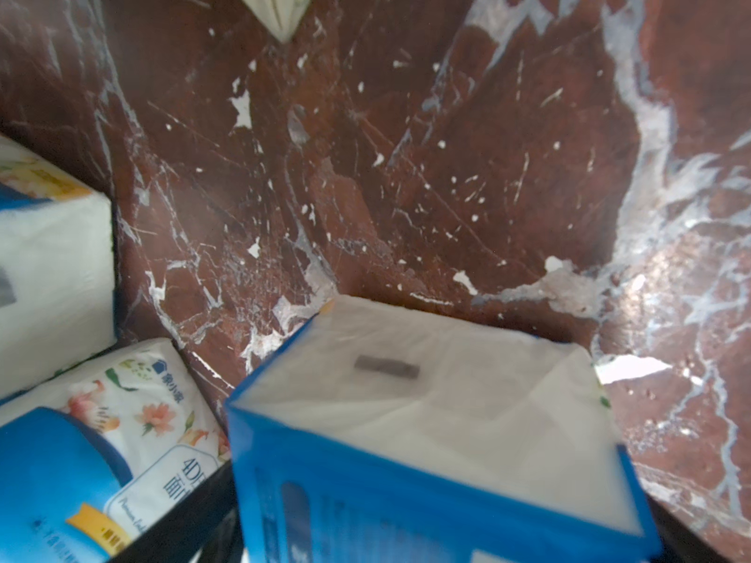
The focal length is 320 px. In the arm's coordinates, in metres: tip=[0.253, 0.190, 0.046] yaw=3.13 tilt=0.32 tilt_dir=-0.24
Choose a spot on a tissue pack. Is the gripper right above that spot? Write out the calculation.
Tissue pack: at (44, 266)
Where the gripper would land: (447, 376)
Offset right in the image ≈ -0.164 m
Offset up in the image ≈ 0.038 m
Image right, in the arm's axes = (cos(yaw), sin(yaw)) = (cos(3.13), sin(3.13)) = (-1.000, 0.012)
Image up, in the arm's axes = (-sin(yaw), cos(yaw)) = (-0.012, -1.000)
Move = offset right · image right + offset up · image up = -0.164 · (-1.000, 0.012) + 0.038 · (-0.012, -1.000) = (0.164, -0.040) m
Goal = tip + move = (0.253, 0.190) + (0.164, -0.040) = (0.417, 0.150) m
Distance to move = √(0.164² + (-0.040)²) = 0.169 m
Lined up (within 0.02 m)? 0.169 ≥ 0.02, so no
